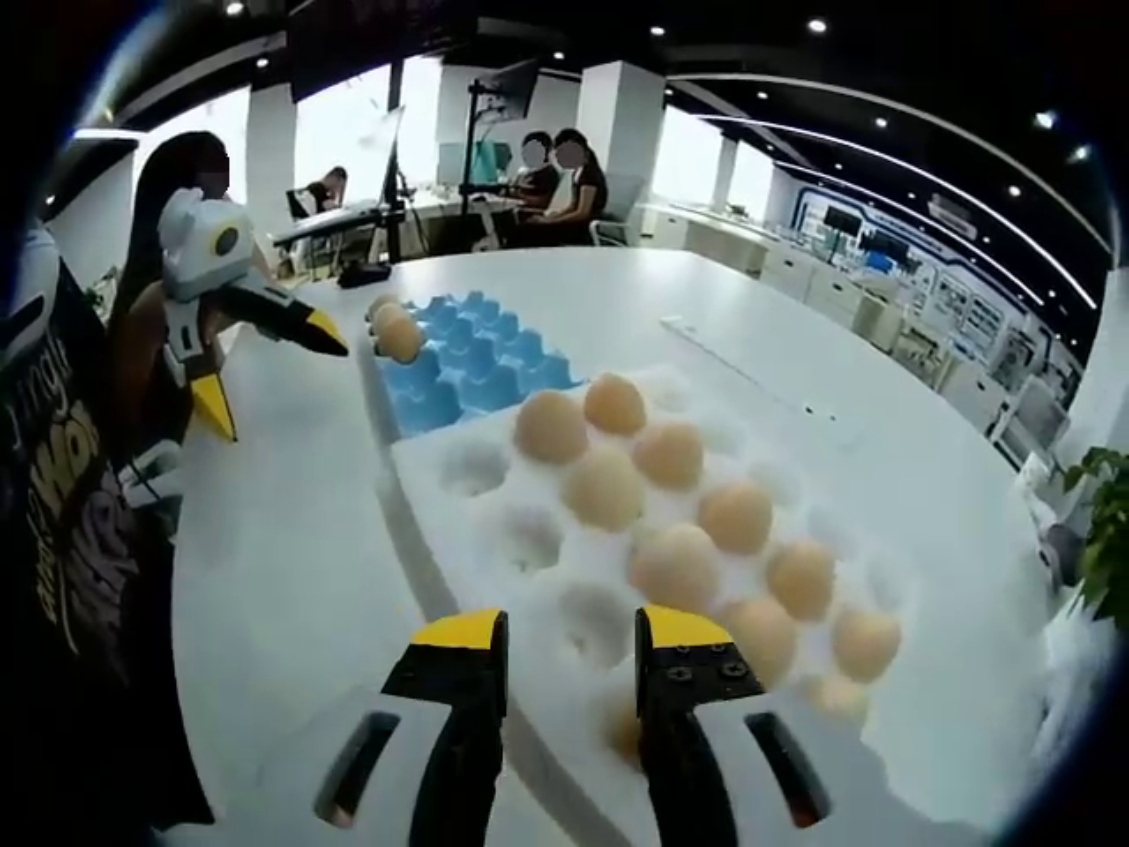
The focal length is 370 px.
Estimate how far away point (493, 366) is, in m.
0.284
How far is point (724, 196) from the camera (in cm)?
500.0
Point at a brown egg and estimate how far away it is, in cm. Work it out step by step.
Location: (551, 433)
Endpoints: (518, 418), (586, 436)
Apparent span = sqrt((586 - 518)^2 + (436 - 418)^2) = 70 px
Real span: about 4.0 cm
Distance from the camera = focal length * real span / apparent span = 370 * 4.0 / 70 = 21.1 cm
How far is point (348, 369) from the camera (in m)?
0.314
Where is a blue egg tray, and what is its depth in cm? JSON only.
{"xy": [480, 362], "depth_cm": 29.4}
